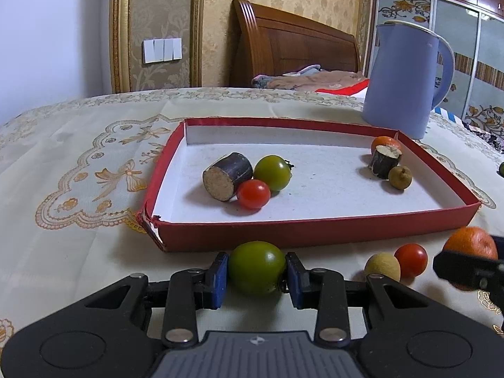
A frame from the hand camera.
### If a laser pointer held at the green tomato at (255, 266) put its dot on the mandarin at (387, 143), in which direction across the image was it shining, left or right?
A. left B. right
B.

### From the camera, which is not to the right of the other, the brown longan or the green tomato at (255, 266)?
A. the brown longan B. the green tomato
B.

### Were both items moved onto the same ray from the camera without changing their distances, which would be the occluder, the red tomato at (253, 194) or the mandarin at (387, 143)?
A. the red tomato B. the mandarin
A.

